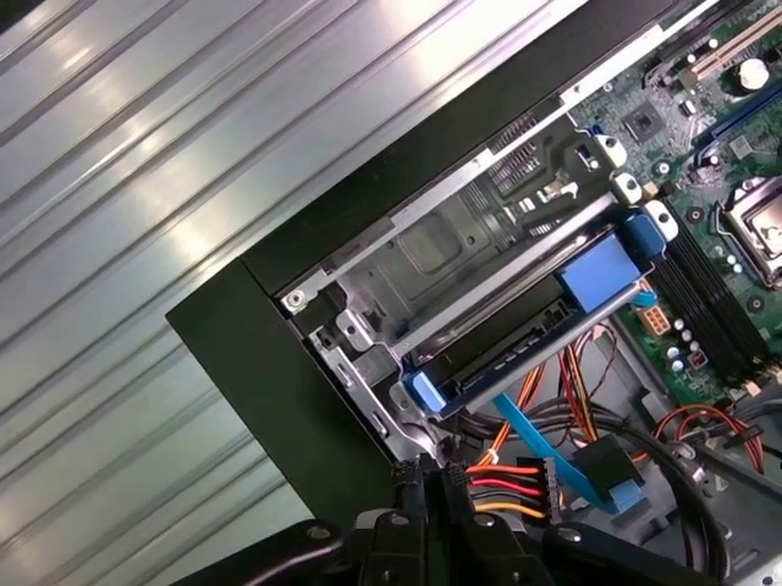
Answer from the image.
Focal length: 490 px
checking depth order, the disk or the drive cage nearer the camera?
the disk

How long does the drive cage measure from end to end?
14.0 cm

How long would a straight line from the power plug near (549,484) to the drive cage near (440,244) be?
19.6 cm

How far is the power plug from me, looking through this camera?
18.7 cm

